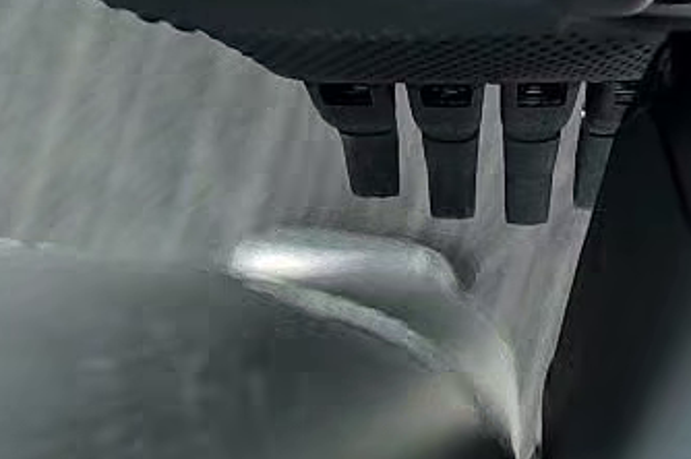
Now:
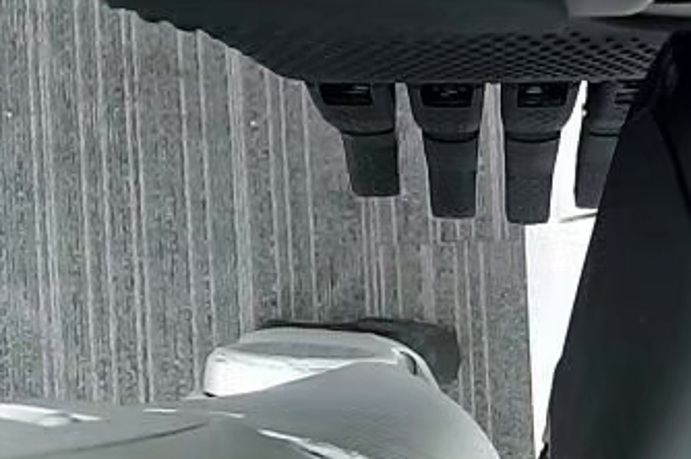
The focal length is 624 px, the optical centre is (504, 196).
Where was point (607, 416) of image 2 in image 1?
on the gripper
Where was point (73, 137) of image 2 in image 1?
hidden
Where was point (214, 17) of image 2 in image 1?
on the gripper
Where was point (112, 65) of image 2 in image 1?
out of view
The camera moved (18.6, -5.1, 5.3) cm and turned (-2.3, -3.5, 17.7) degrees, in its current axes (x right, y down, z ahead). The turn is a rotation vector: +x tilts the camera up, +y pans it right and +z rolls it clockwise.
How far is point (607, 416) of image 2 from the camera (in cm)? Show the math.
Match in image 1: it moves with the camera, so can't triangulate
Estimated depth ≈ 7.1 cm
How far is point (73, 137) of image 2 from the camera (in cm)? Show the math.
Match in image 1: hidden, so can't triangulate
Estimated depth ≈ 57.6 cm
